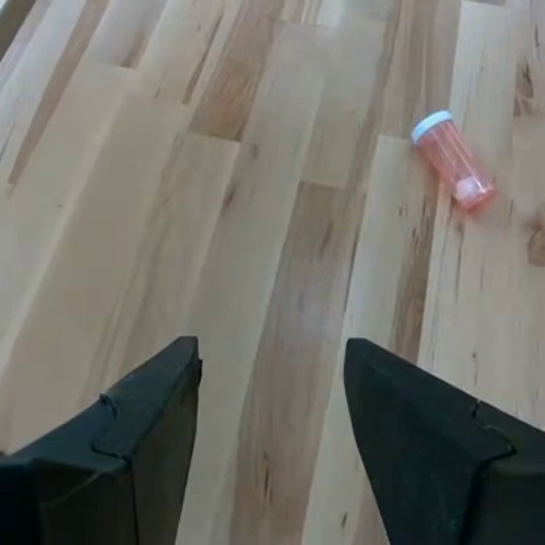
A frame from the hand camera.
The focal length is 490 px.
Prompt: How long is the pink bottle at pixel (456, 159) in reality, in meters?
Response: 0.065 m

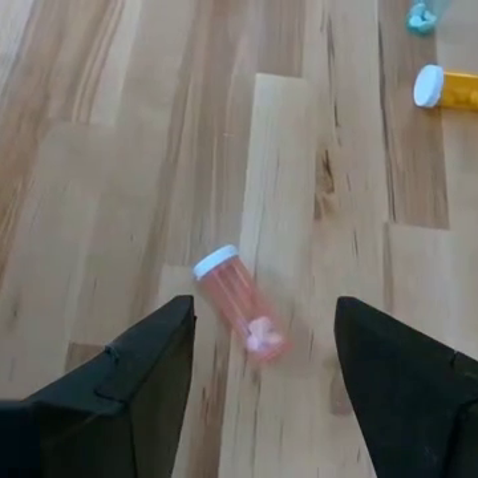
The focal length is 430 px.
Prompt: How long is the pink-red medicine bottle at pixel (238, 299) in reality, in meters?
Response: 0.067 m

